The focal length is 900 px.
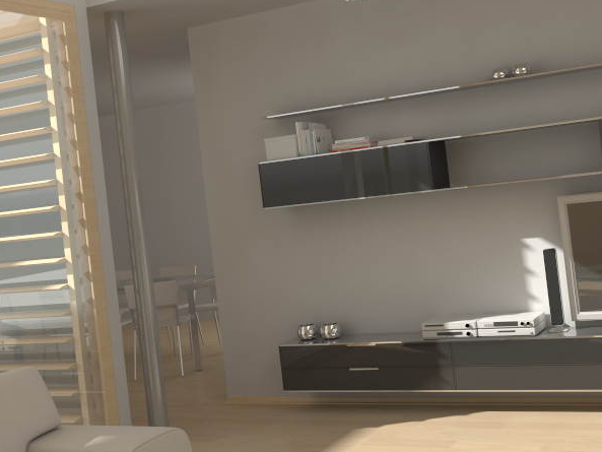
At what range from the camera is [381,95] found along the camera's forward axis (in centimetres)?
578

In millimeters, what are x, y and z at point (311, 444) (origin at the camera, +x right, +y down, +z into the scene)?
(61, 1243, 5241)

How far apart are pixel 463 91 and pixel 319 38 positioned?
3.54ft

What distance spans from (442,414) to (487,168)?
60.0 inches

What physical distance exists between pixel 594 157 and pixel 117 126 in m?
2.92

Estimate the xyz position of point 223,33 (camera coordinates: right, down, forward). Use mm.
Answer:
(-545, -1361, 6312)

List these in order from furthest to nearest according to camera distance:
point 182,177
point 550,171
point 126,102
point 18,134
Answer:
point 182,177 → point 126,102 → point 550,171 → point 18,134

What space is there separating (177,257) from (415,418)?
6374 mm

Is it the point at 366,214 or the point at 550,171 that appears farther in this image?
the point at 366,214

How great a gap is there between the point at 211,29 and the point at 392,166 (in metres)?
1.81

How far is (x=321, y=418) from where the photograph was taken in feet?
18.9

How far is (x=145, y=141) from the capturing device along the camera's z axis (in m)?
11.5

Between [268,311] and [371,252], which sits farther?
[268,311]

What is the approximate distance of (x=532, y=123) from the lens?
532 centimetres

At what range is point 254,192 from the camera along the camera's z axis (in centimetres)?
631

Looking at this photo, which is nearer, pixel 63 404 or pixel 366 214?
pixel 63 404

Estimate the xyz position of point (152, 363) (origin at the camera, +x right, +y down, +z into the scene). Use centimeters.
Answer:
(-92, 85, 572)

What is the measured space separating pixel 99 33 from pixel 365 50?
191cm

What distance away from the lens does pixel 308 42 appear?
5999 mm

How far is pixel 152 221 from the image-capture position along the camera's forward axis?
11544 millimetres

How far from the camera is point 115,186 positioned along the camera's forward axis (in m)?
11.8

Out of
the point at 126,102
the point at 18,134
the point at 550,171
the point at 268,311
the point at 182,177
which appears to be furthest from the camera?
the point at 182,177

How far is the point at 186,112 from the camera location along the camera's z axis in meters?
11.2
